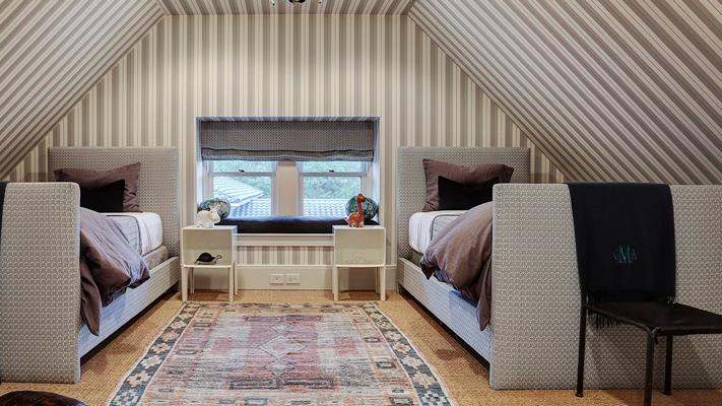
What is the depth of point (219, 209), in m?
4.785
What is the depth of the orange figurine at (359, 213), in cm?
439.1
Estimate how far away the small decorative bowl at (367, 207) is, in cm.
470.1
